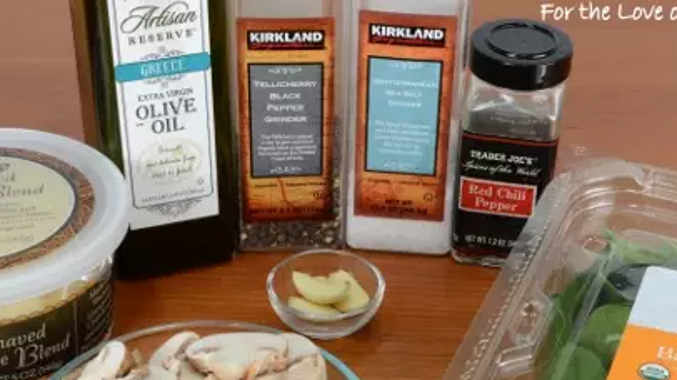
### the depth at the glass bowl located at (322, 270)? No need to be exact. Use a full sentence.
Seen from the camera, the glass bowl located at (322, 270) lies at a depth of 0.96m.

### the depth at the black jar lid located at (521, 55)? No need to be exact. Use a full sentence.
Seen from the camera, the black jar lid located at (521, 55) lies at a depth of 0.90m.

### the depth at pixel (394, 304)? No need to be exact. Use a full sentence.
Seen from the camera, pixel (394, 304) lies at a depth of 0.96m.

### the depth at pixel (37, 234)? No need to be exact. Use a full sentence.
Seen from the camera, pixel (37, 234) lies at a depth of 0.88m.

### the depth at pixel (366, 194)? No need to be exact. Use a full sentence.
Seen from the camera, pixel (366, 194) lies at a depth of 0.98m.

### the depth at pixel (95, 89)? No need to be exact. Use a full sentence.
Seen from the camera, pixel (95, 89) lies at a depth of 0.91m.

